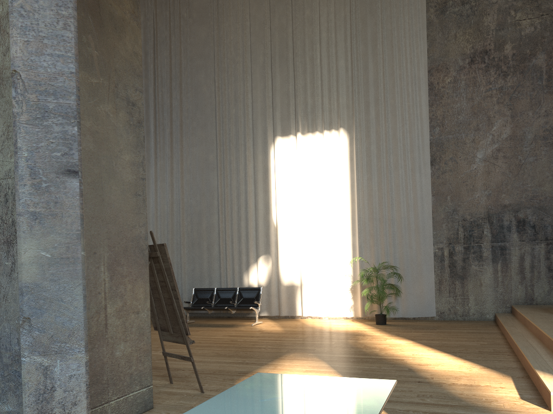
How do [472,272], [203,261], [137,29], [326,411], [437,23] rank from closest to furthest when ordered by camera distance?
[326,411]
[137,29]
[472,272]
[437,23]
[203,261]

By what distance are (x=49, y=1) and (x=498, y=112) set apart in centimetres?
969

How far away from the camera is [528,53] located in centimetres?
1033

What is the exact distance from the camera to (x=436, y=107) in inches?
427

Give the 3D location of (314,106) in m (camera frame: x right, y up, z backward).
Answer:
(0.88, 2.34, -11.68)

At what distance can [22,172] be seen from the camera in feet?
8.28

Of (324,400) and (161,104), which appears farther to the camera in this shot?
(161,104)

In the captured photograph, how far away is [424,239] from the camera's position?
10.4 metres

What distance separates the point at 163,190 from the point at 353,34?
6056mm

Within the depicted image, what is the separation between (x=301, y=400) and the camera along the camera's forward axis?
2.46 metres

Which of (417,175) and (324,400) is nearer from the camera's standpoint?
(324,400)

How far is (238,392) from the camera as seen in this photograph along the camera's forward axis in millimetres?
2657

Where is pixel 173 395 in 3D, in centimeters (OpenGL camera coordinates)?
(-105, -190, -465)

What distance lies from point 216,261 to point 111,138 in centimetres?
838

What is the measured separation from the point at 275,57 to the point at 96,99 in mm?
8742

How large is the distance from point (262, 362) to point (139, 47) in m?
4.02

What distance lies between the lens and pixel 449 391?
4474mm

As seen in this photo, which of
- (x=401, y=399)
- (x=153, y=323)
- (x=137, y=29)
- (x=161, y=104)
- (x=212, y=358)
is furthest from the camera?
(x=161, y=104)

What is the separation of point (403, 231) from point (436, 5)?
495 cm

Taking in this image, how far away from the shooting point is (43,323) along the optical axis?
2.46 metres

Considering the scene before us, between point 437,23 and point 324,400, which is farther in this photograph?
point 437,23

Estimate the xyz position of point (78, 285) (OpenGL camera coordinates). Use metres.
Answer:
(-1.07, -0.42, -2.55)

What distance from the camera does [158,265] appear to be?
4777 mm
